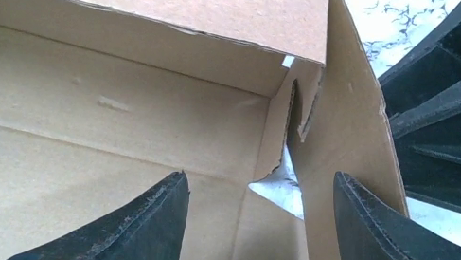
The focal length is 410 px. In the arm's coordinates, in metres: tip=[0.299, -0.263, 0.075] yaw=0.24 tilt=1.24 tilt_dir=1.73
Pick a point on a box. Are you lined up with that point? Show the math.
Box: pixel (115, 101)
Going straight down, the gripper lands at: (232, 208)
Offset right in the picture ≈ -0.062 m
Offset up in the picture ≈ 0.050 m
Picture right, in the arm's axes = (cos(yaw), sin(yaw)) = (cos(0.24), sin(0.24)) = (0.971, 0.238)
Picture up, in the arm's axes = (-sin(yaw), cos(yaw)) = (-0.238, 0.971)
Move = offset right * picture right + offset up * picture up = -0.062 * (0.971, 0.238) + 0.050 * (-0.238, 0.971) = (-0.072, 0.034) m
New position = tip + move = (0.299, -0.263) + (-0.072, 0.034) = (0.227, -0.229) m
Length of the move = sqrt((-0.072)^2 + 0.034^2) = 0.080 m
Lined up (within 0.02 m)? 0.080 >= 0.02, so no
